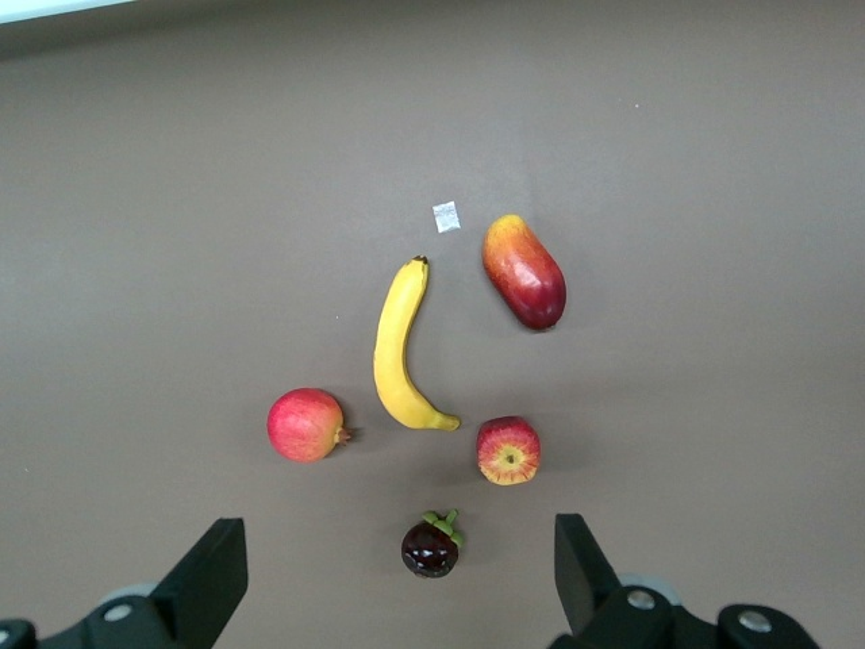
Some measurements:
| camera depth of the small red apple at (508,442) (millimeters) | 519 |
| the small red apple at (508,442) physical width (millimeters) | 62 |
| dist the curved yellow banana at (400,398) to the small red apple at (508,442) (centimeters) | 12 |
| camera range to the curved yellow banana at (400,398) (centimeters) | 55 |
